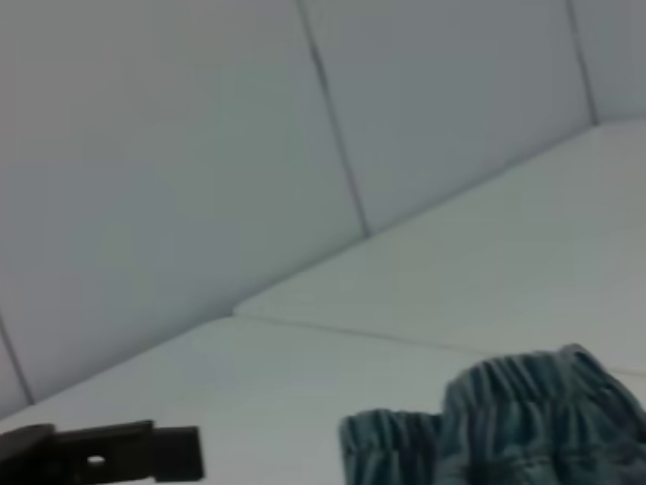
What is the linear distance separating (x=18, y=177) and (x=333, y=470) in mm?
429

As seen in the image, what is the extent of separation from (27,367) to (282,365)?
9.89 inches

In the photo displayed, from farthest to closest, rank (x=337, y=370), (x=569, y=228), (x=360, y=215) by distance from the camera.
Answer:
(x=360, y=215)
(x=569, y=228)
(x=337, y=370)

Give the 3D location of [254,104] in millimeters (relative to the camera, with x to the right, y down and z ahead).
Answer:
(-66, -134, 968)

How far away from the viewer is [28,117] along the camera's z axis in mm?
851

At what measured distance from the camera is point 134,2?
35.19 inches

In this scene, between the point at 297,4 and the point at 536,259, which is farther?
the point at 297,4

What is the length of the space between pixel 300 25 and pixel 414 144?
0.609 feet

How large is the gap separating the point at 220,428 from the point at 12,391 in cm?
27.0

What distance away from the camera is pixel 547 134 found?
1187mm

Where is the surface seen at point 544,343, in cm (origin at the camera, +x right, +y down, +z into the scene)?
(14.3, 6.5, 64.7)

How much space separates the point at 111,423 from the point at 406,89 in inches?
19.50

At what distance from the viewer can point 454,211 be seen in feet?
3.449

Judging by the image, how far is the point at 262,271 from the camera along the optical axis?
98.9 cm

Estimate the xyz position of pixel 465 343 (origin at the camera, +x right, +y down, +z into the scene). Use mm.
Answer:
(98, 70, 691)

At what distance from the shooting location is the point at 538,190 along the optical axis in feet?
3.392

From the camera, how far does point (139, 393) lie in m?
0.809

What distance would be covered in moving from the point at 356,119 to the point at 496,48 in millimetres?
207

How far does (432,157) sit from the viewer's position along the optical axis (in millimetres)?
1094

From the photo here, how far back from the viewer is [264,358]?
79.4cm

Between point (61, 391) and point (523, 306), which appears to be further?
point (61, 391)

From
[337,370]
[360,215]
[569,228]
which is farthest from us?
[360,215]

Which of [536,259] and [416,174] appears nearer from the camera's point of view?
[536,259]
